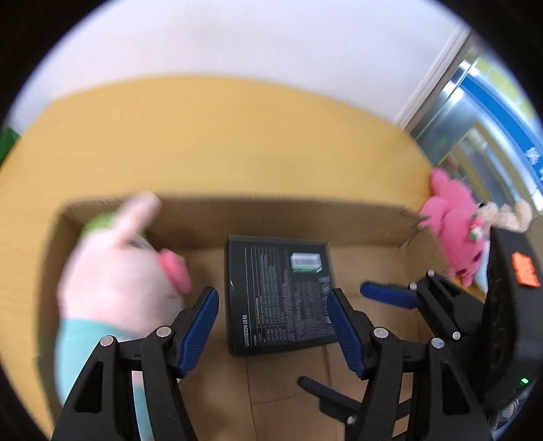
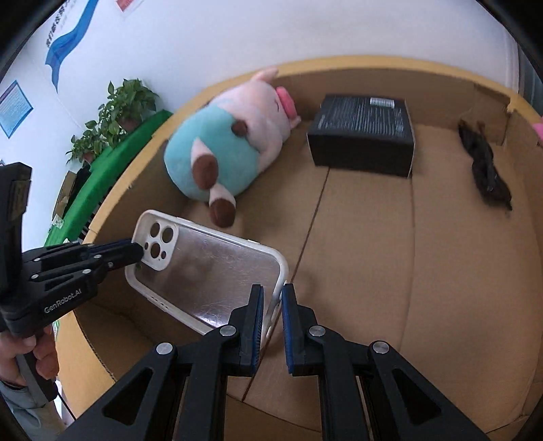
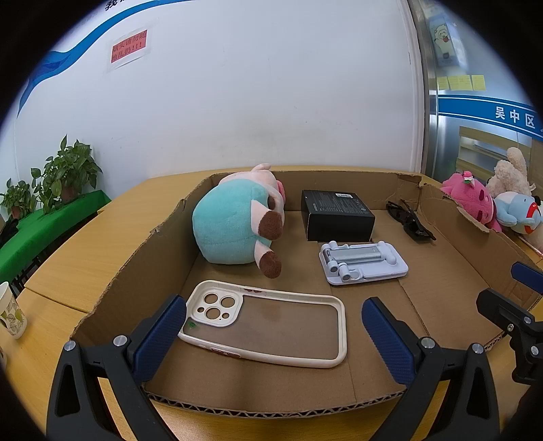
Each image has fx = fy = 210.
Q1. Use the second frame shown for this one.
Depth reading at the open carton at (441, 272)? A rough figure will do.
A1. About 113 mm from the camera.

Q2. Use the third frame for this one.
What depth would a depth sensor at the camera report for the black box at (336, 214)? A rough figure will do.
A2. Close to 276 mm.

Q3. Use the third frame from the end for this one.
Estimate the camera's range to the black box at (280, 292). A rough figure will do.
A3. I'd say 173 mm.

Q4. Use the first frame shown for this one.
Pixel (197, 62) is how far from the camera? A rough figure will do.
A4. 412 mm from the camera.

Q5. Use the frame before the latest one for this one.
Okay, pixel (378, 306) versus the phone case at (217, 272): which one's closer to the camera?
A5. Pretty sure it's pixel (378, 306).

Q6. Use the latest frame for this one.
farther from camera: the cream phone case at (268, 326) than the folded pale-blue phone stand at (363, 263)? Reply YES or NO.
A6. NO

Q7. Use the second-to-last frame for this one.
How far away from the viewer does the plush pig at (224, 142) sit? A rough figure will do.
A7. About 162 mm from the camera.

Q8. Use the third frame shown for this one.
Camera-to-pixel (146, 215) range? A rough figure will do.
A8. 436 mm.

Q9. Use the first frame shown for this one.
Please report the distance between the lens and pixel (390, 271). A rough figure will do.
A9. 276 mm, roughly.

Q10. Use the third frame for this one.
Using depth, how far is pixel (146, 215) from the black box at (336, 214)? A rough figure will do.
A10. Around 423 mm, point to point.

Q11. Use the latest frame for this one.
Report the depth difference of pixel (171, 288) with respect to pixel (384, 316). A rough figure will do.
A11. Pixel (171, 288) is farther by 115 mm.

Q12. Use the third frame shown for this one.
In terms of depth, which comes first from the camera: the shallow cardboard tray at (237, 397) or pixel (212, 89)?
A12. The shallow cardboard tray at (237, 397), it seems.

